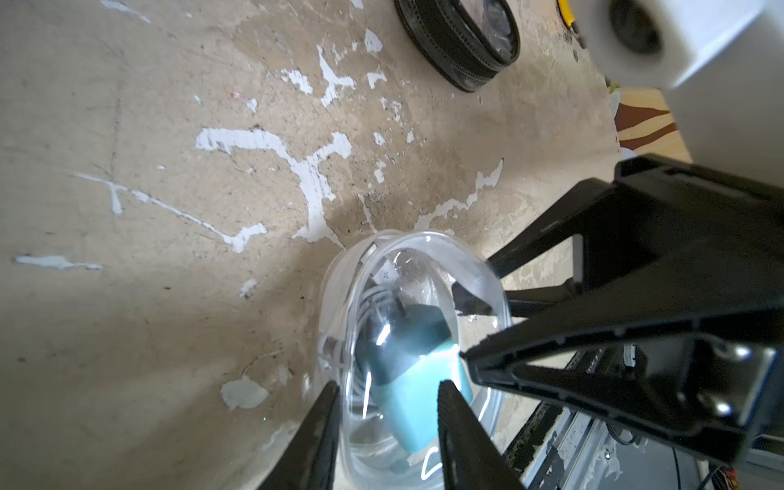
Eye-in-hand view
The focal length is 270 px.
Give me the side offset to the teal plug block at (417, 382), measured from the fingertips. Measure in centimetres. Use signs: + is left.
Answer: -1.1
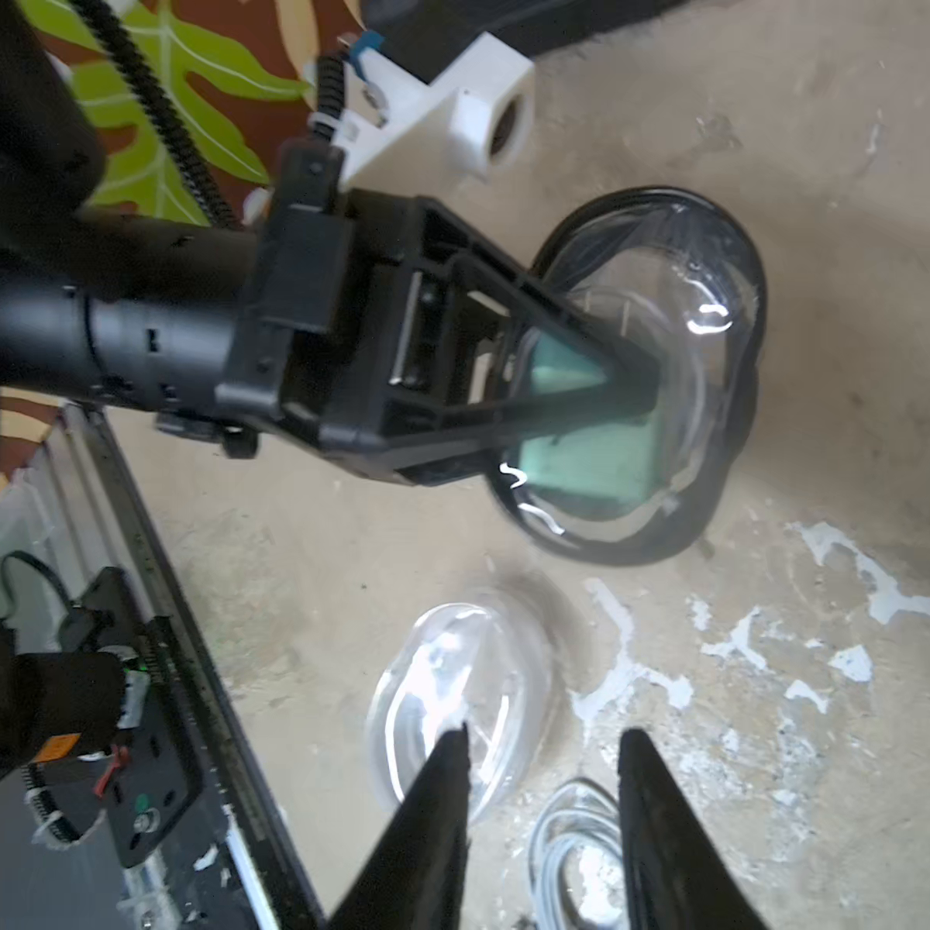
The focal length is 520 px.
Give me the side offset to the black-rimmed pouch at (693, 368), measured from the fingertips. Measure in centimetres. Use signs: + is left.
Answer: -4.5
